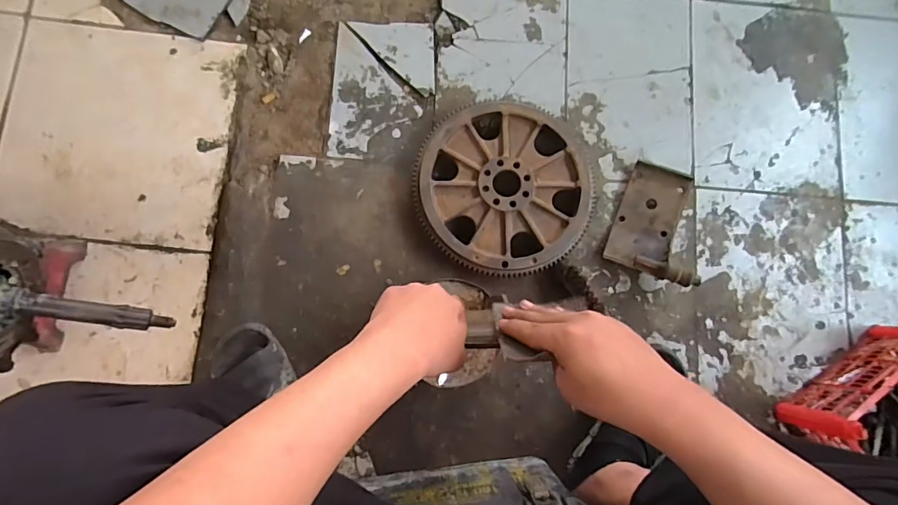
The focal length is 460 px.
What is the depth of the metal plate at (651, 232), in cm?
84.8
